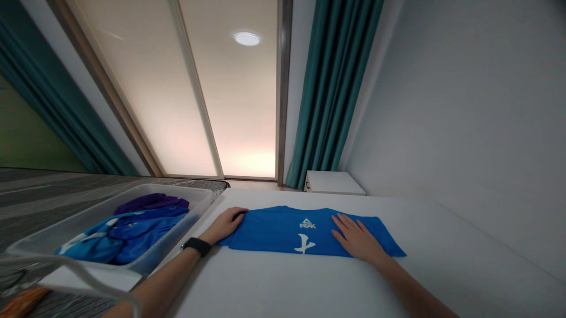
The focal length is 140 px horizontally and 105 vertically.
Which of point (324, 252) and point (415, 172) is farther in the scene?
point (415, 172)

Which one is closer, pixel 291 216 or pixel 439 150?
pixel 291 216

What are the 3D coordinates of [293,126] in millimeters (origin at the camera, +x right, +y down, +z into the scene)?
(105, -429, 1300)

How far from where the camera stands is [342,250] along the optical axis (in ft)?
1.171

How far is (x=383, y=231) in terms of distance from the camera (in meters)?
0.422

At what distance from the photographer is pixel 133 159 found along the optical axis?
6.321 feet

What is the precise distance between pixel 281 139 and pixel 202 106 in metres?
0.897

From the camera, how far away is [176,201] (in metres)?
0.548

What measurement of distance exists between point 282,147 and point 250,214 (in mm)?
1115

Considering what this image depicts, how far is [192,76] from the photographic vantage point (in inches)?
48.55

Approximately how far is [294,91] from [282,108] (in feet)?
0.646

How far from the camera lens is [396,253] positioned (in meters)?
0.356

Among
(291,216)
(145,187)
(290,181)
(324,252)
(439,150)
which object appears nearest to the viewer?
(324,252)

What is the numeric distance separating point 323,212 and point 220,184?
2.559ft

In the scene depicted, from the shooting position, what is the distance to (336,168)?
1483 millimetres

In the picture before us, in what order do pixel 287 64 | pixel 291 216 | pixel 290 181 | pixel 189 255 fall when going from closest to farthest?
1. pixel 189 255
2. pixel 291 216
3. pixel 287 64
4. pixel 290 181

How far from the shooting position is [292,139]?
137.7 centimetres

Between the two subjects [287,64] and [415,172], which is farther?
[287,64]

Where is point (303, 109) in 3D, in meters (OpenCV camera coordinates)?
(0.178, -0.577, 1.164)

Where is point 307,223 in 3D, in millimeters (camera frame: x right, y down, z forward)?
(81, 268, 445)

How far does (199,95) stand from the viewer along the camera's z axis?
4.355 ft

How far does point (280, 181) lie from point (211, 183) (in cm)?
94.6

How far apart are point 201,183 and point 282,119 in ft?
3.317
